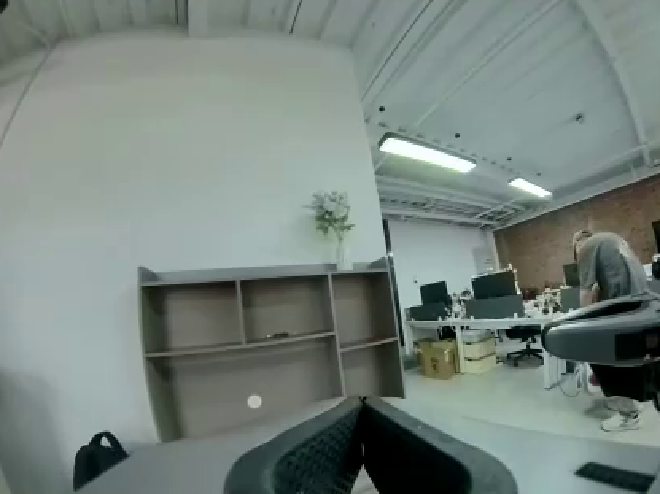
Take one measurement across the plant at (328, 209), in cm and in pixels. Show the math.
Actual span ≈ 16.7 cm
Endpoints: (325, 192), (334, 234)
Span in the image = √((334 − 325)² + (234 − 192)²) = 43 px
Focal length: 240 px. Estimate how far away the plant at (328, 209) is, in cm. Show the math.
Depth = focal length × actual span / span in the image = 240 × 16.7 / 43 = 93.2 cm
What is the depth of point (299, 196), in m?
1.017
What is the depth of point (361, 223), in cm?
114.2
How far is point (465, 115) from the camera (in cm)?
226.4
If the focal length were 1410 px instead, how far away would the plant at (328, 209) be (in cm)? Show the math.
Depth = focal length × actual span / span in the image = 1410 × 16.7 / 43 = 547.6 cm
